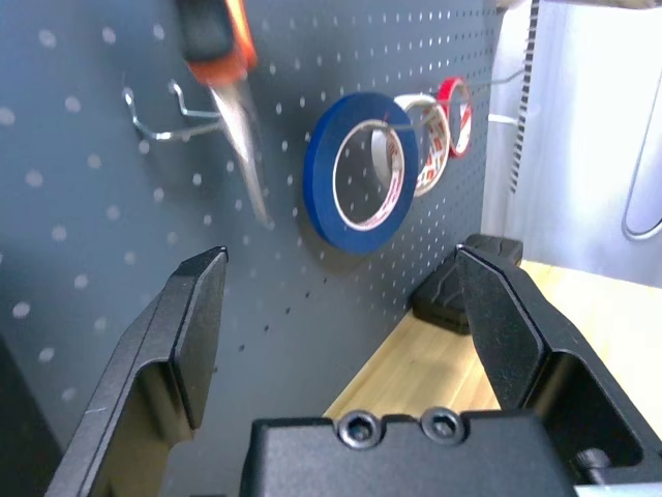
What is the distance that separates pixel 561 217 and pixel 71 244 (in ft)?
2.946

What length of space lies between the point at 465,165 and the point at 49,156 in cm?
57.2

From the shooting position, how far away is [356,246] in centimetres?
35.2

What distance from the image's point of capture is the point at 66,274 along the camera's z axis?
0.598 feet

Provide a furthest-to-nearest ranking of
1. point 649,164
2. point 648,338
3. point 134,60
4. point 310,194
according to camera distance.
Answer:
point 649,164
point 648,338
point 310,194
point 134,60

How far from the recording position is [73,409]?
7.69 inches

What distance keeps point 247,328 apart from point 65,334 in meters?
0.122

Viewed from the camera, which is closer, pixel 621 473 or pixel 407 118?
pixel 621 473

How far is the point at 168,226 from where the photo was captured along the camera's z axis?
221 mm

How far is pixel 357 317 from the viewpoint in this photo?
1.398ft

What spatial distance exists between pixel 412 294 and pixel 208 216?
358mm

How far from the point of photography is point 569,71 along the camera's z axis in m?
0.739

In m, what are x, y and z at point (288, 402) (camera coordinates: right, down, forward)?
(-0.037, 0.130, 0.348)

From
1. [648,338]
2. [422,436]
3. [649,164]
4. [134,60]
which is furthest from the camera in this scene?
[649,164]

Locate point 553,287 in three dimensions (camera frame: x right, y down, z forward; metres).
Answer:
(0.345, 0.055, 0.622)

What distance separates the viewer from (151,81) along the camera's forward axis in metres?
0.199

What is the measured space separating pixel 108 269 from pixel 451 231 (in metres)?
0.529

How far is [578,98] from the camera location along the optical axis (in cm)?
74.9

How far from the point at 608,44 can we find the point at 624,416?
86.0cm

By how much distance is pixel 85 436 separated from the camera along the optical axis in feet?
0.210

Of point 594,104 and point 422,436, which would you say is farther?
point 594,104

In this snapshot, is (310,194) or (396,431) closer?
(396,431)

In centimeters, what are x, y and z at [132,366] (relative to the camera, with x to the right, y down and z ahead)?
(-3.8, 2.2, 7.6)
